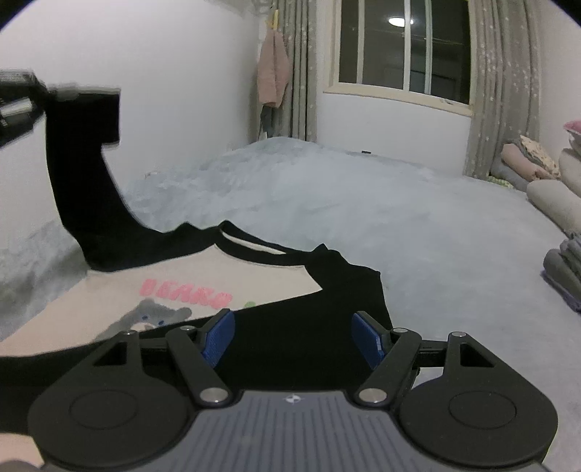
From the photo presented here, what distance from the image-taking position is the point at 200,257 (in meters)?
0.345

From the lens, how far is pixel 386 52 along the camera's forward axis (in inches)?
75.52

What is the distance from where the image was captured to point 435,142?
203.7cm

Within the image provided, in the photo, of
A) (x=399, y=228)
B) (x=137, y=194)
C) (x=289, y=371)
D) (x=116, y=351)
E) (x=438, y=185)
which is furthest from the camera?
(x=438, y=185)

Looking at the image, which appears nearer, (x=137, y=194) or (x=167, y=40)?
(x=137, y=194)

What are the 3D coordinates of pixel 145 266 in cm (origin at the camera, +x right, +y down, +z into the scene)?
(-19.4, 2.0, 31.7)

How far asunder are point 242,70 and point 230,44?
11.83 inches

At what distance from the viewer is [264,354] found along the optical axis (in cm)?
20.9

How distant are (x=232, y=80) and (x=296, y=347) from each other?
2313 millimetres

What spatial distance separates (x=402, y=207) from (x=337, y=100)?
2021 millimetres

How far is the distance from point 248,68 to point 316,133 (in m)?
0.896

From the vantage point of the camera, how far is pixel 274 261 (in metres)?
0.341

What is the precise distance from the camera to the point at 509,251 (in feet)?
1.407

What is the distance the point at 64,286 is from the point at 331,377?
34.8cm

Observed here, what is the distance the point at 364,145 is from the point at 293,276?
227.8cm

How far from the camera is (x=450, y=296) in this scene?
0.306 meters

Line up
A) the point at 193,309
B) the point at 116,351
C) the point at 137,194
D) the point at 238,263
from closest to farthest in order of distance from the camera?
the point at 116,351 < the point at 193,309 < the point at 238,263 < the point at 137,194

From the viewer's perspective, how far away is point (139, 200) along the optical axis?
527 mm

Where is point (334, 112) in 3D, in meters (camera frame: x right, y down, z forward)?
(0.376, -1.271, 2.220)

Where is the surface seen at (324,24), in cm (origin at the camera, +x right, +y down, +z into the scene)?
(29.5, -210.1, 183.8)

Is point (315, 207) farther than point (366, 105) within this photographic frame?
No

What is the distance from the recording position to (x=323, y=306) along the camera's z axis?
0.267 metres

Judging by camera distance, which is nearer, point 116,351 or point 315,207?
point 116,351
